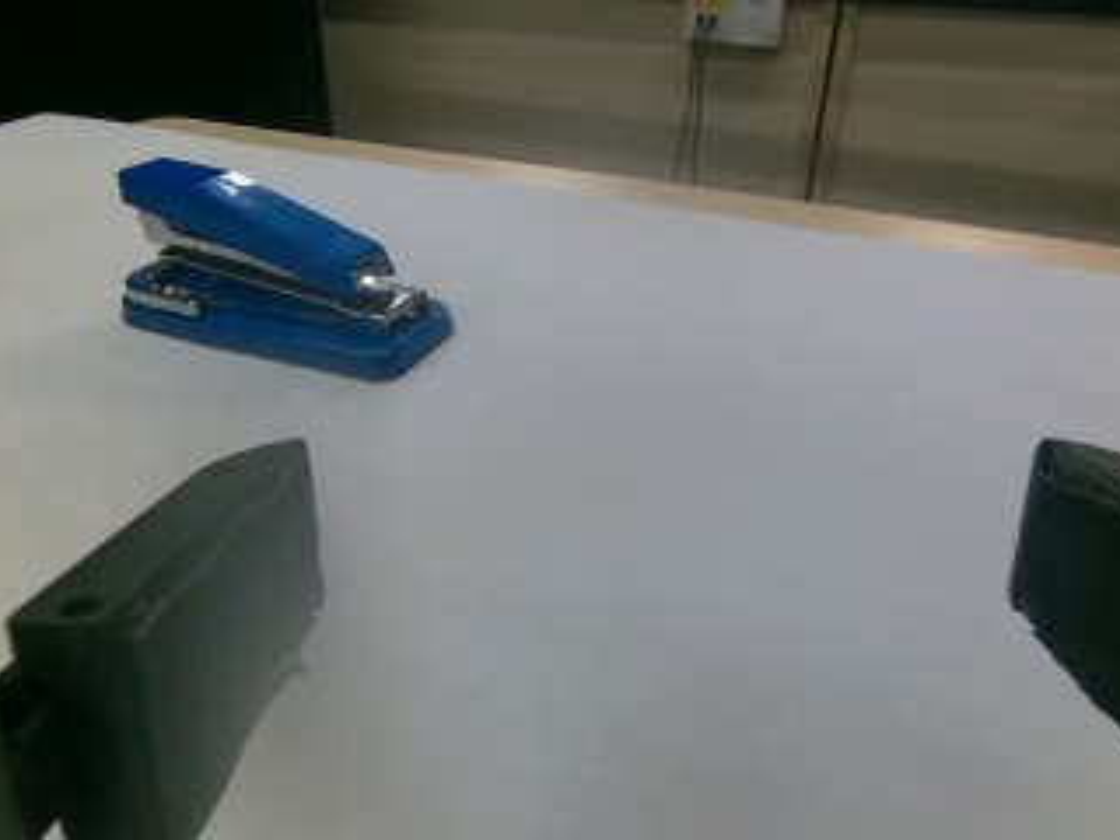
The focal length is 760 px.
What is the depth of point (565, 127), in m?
1.490
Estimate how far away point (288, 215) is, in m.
0.280
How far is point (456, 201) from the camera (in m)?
0.421
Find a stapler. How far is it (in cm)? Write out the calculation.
Position in the image: (264, 285)
Opposite edges: (262, 356), (296, 203)
Span in pixels = sqrt((296 - 262)^2 + (356 - 203)^2) = 157 px
Real span: about 5.9 cm
Depth = focal length * real span / span in pixels = 760 * 5.9 / 157 = 28.6 cm
